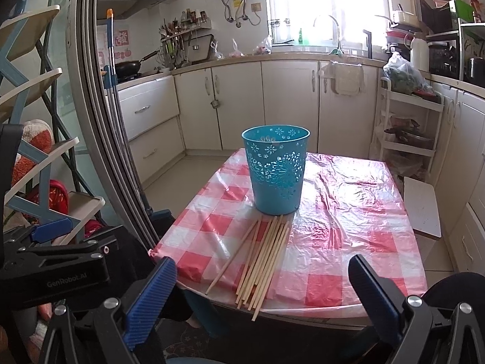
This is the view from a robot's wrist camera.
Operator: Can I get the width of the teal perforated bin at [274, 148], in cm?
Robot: Approximately 9.7 cm.
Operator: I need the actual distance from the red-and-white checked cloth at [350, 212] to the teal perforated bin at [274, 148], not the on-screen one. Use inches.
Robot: Roughly 8.1 in in a straight line.
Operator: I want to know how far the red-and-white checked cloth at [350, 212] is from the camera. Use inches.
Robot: Roughly 15.7 in from the viewpoint.
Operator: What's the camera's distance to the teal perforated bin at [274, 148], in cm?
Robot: About 32.2 cm.
